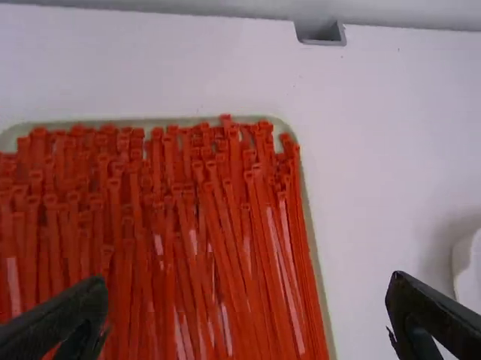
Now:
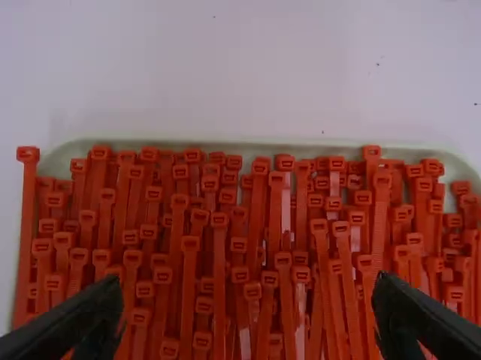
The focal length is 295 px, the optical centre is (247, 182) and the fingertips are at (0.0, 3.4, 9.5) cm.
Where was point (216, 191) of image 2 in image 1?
[128, 150]
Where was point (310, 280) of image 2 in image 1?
[195, 198]
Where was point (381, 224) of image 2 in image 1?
[235, 160]
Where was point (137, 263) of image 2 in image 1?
[77, 199]
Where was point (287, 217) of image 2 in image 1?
[177, 163]
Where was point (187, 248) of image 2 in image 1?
[112, 185]
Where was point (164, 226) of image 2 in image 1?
[94, 175]
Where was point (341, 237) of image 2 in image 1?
[211, 170]
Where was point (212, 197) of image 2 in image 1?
[126, 154]
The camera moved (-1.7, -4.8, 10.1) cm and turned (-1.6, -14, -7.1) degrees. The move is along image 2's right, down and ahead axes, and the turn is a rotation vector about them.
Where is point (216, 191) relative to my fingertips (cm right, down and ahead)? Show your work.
Same point in image 1: (128, 150)
Lens distortion: small
Without the rotation = (128, 150) rotated by (1.6, 14, 7.1) degrees = (210, 135)
Disparity in y = 135 - 191 = -56 px
Pixels from centre = 135 - 182 = -47 px
Depth = (focal length × move down - pixels from centre × move ahead) / disparity = (295 × (-4.8) - (-47) × 10.1) / (-56) = (-1416 - (-474.7)) / (-56) = -941.3 / (-56) = 16.8 cm
Right of the camera = (x - centre x) × depth / focal length = (216 - 247) × 16.8 / 295 = -1.8 cm
Down from the camera = (y - centre y) × depth / focal length = (191 - 182) × 16.8 / 295 = 0.5 cm
Offset = (right, down, depth) - fingertips = (-1.8, 0.5, 16.8) - (0.0, 3.4, 9.5) = (-1.8, -2.9, 7.3) cm
Between the fingers? no
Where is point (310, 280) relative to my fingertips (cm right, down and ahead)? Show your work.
Same point in image 1: (195, 198)
Lens distortion: small
Without the rotation = (195, 198) rotated by (1.6, 14, 7.1) degrees = (266, 188)
Disparity in y = 188 - 280 = -92 px
Pixels from centre = 188 - 182 = 6 px
Depth = (focal length × move down - pixels from centre × move ahead) / disparity = (295 × (-4.8) - 6 × 10.1) / (-92) = (-1416 - 60.6) / (-92) = -1476.6 / (-92) = 16.1 cm
Right of the camera = (x - centre x) × depth / focal length = (310 - 247) × 16.1 / 295 = 3.4 cm
Down from the camera = (y - centre y) × depth / focal length = (280 - 182) × 16.1 / 295 = 5.3 cm
Offset = (right, down, depth) - fingertips = (3.4, 5.3, 16.1) - (0.0, 3.4, 9.5) = (3.4, 1.9, 6.6) cm
Between the fingers? no
